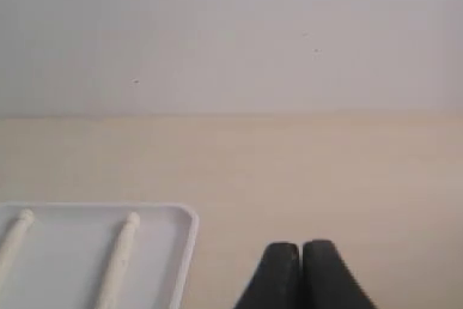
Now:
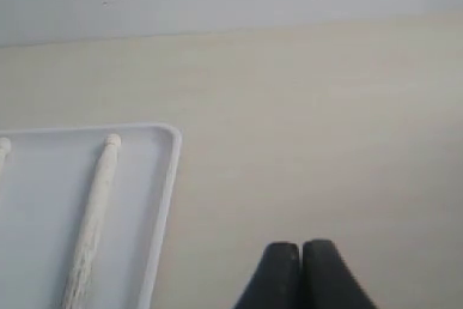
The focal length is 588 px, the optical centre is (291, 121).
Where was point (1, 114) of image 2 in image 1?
[26, 185]
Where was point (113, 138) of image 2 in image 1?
[132, 216]
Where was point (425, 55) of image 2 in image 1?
[441, 152]
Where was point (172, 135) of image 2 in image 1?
[190, 217]
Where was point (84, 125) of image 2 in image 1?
[105, 201]
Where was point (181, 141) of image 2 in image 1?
[198, 223]
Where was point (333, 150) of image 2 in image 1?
[348, 243]
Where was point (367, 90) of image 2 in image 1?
[383, 183]
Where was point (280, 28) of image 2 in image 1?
[300, 115]
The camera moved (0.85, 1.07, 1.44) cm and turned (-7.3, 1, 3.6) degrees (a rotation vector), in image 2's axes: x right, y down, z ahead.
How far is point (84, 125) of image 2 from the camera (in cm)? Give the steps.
Same point in image 1: (105, 201)
Lens distortion: small
Corrected for the turn = (105, 201) rotated by (7.3, -1, -3.6) degrees = (99, 138)
Parallax in x = 99 - 84 = 15 px
Pixels from centre = 99 - 291 = -192 px
Depth = (focal length * move right - pixels from centre * move ahead) / parallax = (588 * 0.85 - (-192) * 1.44) / 15 = (499.8 - (-276.48)) / 15 = 776.28 / 15 = 51.8 cm
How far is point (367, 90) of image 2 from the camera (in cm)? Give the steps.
Same point in image 1: (383, 183)
Lens distortion: small
Corrected for the turn = (383, 183) rotated by (7.3, -1, -3.6) degrees = (373, 102)
Parallax in y = 102 - 90 = 12 px
Pixels from centre = 102 - 121 = -19 px
Depth = (focal length * move down - pixels from centre * move ahead) / parallax = (588 * 1.07 - (-19) * 1.44) / 12 = (629.16 - (-27.36)) / 12 = 656.52 / 12 = 54.7 cm
